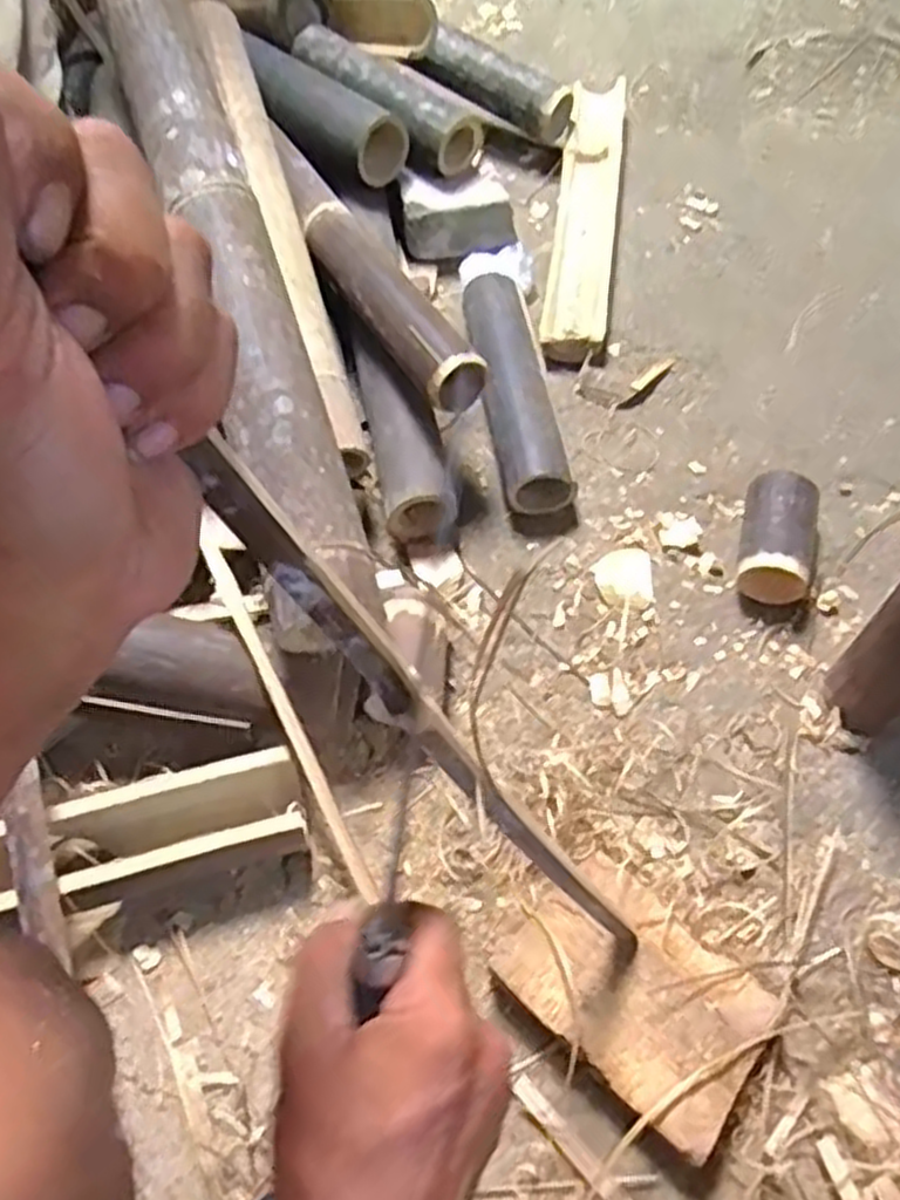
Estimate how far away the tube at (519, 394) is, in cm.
88.0
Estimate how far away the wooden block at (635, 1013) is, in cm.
60.5
